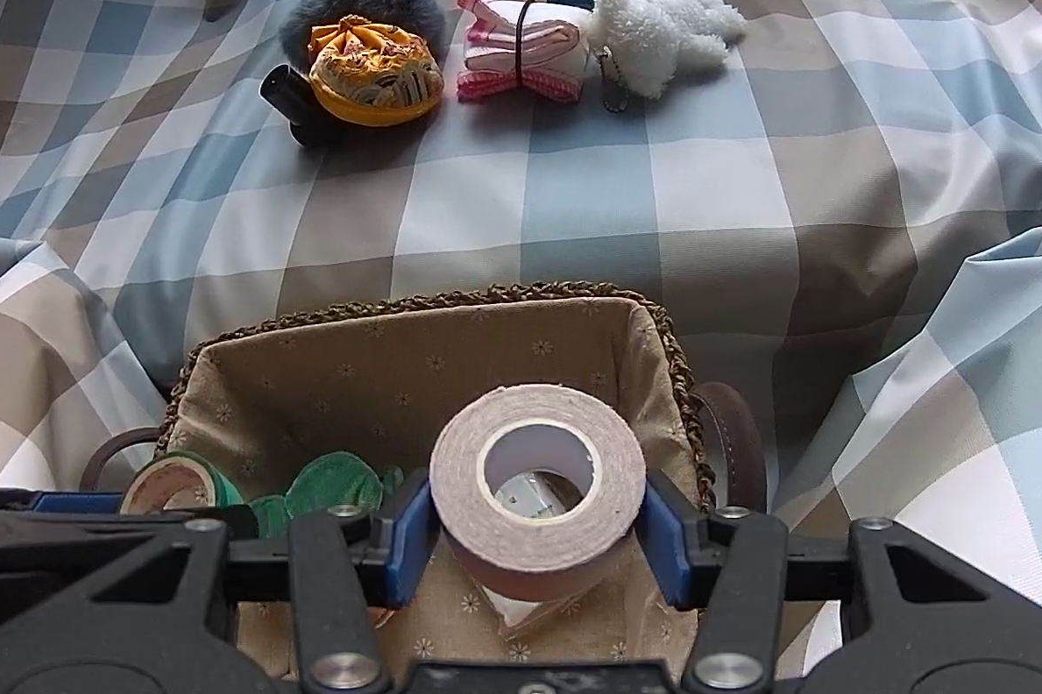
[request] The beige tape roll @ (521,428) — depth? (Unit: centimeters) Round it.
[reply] 14 centimeters
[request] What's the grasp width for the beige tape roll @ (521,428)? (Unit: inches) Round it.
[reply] 2 inches
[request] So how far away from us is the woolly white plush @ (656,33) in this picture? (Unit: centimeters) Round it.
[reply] 32 centimeters
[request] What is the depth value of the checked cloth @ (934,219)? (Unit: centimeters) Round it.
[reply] 27 centimeters
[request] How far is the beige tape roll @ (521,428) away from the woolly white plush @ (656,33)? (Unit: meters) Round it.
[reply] 0.26 meters
